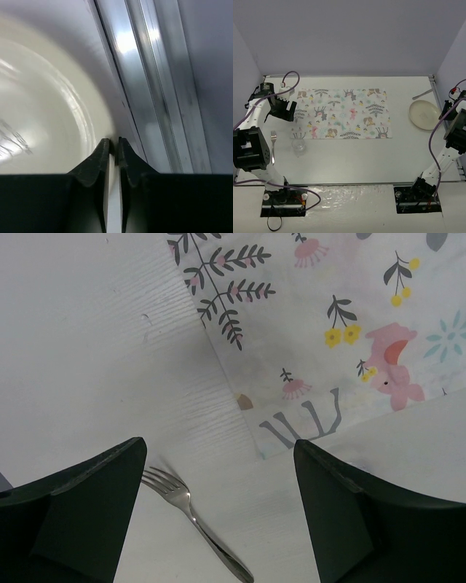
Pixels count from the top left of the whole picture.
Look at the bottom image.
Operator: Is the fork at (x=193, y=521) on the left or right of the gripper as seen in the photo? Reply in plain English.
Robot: To center on the fork at (x=193, y=521), the arm must translate left.
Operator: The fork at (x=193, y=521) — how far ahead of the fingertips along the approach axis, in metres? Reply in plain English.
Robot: Looking down the gripper's axis, the fingertips are behind the fork at (x=193, y=521) by 0.015 metres.
